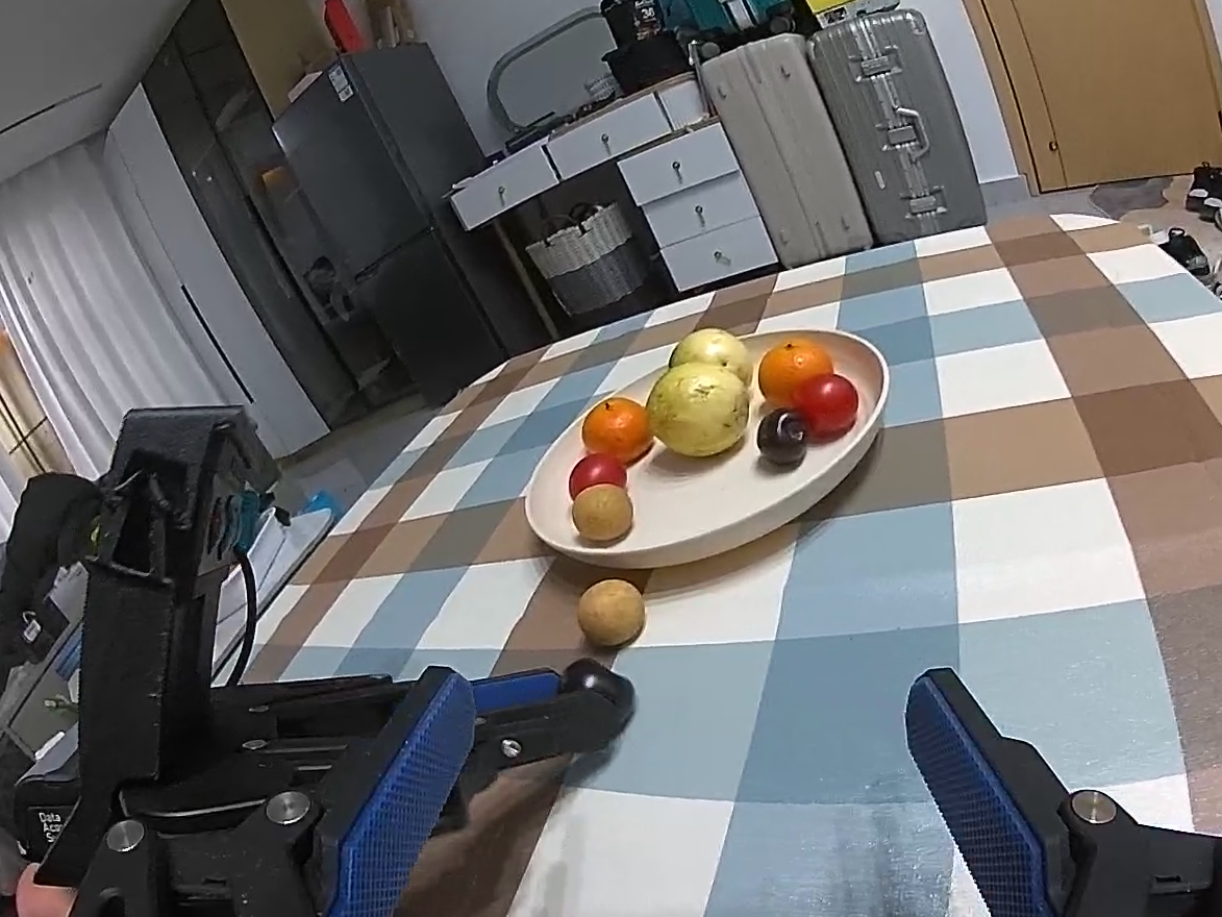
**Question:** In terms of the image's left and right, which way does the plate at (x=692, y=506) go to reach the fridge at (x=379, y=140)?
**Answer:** Left

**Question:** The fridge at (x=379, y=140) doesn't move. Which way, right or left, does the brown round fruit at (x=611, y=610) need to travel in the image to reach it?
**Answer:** Left

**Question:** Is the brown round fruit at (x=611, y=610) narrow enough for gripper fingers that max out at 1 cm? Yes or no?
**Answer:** No

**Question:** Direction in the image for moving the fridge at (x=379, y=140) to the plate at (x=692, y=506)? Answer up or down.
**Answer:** Down

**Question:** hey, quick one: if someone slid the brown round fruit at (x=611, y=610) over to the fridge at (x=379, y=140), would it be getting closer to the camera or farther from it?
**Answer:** Farther

